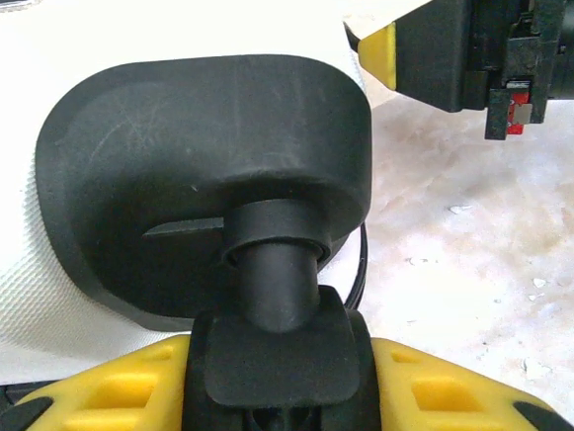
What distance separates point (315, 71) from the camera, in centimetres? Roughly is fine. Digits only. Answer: 7
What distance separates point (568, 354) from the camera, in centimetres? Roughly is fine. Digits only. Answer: 25
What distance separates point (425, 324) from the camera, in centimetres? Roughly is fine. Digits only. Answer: 26
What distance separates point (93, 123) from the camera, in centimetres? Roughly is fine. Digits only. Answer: 7
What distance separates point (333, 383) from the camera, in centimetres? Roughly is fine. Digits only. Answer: 7
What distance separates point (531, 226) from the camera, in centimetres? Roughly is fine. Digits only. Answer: 28
